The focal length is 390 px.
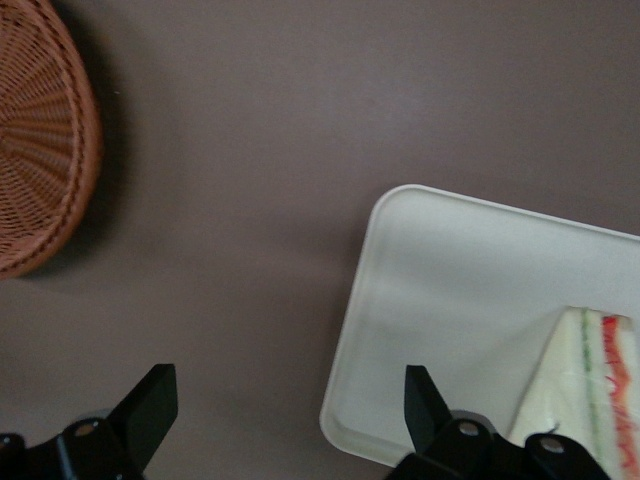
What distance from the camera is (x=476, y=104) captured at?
1.005 feet

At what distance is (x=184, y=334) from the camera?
0.398 m

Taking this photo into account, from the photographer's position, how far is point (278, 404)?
1.297ft

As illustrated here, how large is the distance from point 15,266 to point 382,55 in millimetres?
375

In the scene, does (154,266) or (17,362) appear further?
(17,362)

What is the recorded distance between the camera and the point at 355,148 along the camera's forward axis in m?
0.330

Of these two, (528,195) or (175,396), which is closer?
(175,396)

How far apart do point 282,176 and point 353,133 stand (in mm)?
73

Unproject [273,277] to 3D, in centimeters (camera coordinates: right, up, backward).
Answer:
(-4.7, -3.1, -36.8)

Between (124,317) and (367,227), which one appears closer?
(367,227)

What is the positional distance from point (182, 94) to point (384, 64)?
0.180 m

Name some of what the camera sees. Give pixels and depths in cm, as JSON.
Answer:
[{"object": "tray", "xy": [450, 281], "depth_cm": 33.6}, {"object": "sandwich", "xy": [585, 390], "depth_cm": 31.2}, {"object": "basket", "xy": [41, 150], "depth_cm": 37.1}]

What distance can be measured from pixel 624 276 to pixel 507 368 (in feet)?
0.393

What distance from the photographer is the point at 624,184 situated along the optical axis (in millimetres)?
298

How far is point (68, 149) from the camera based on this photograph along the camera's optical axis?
364 mm

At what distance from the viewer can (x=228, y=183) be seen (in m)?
0.357

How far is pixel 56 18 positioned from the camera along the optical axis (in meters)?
0.302

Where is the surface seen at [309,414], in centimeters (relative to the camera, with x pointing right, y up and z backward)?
(-1.3, -17.1, -39.1)
